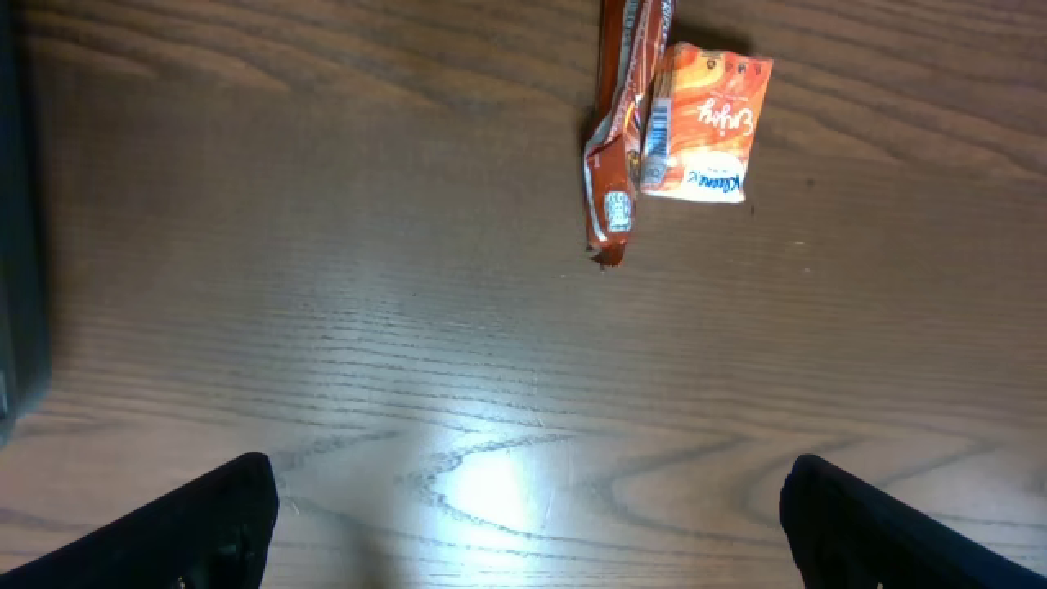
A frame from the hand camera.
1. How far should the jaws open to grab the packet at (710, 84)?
5.3cm.
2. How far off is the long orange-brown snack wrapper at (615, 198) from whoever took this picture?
25.3cm.
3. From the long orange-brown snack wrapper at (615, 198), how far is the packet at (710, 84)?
7.3cm.
